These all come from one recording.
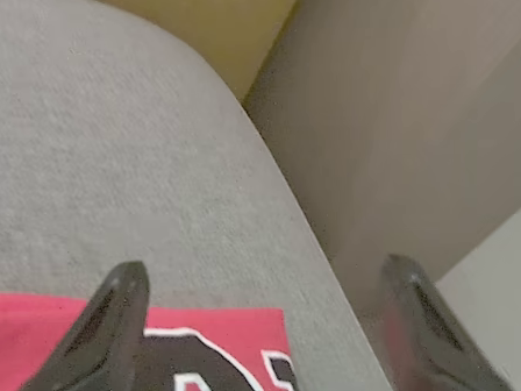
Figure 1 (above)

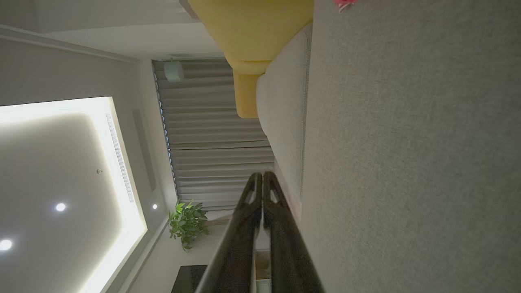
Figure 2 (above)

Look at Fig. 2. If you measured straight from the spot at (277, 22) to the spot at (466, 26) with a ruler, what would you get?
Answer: I'd say 23.6 in.
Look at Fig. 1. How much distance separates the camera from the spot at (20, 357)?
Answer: About 6.1 in.
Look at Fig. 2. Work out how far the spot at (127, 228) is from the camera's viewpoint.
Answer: 118.8 in from the camera.
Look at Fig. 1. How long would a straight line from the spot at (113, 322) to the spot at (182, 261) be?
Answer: The distance is about 6.0 in.
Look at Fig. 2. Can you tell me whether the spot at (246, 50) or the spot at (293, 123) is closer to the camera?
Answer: Looks like the spot at (293, 123).
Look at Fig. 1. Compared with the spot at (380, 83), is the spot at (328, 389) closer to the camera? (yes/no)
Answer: Yes
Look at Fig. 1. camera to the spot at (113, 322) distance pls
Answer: The camera is 3.6 in from the spot at (113, 322).
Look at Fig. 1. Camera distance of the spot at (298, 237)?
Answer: Around 11.8 in.
